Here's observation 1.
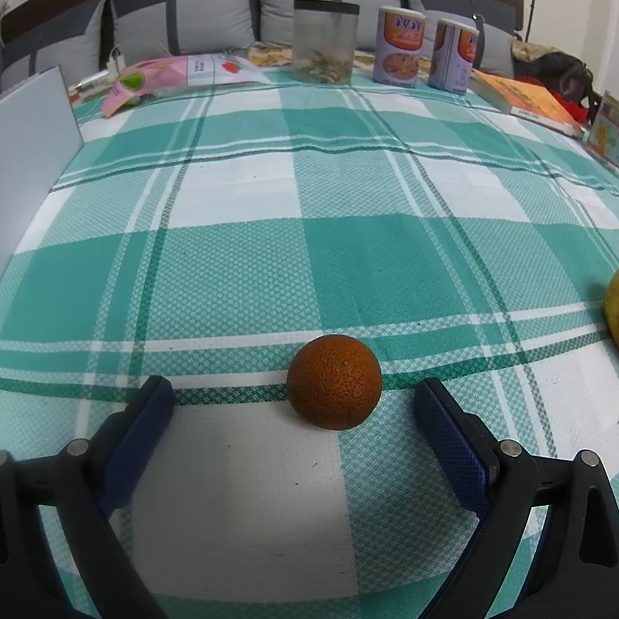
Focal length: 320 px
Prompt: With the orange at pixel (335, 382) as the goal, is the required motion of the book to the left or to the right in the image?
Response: left

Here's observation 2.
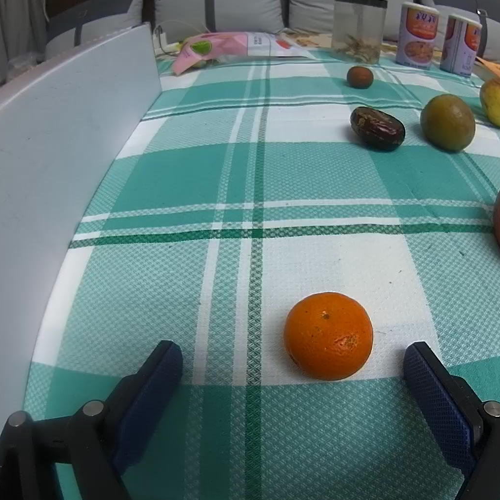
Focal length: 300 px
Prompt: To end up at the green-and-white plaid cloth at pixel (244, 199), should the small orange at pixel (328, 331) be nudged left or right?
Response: left

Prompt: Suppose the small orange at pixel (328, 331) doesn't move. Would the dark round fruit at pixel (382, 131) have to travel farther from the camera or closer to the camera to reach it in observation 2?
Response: closer

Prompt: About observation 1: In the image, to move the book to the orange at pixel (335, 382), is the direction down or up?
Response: down

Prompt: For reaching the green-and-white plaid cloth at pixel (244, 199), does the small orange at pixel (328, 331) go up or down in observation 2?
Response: up

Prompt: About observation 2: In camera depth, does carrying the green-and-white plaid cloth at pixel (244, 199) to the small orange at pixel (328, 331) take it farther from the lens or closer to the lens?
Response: closer

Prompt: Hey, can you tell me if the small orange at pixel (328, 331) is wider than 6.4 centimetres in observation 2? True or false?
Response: false

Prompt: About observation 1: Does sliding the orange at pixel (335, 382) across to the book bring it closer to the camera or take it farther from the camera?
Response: farther

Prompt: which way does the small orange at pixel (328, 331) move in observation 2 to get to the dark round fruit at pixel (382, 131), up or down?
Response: up

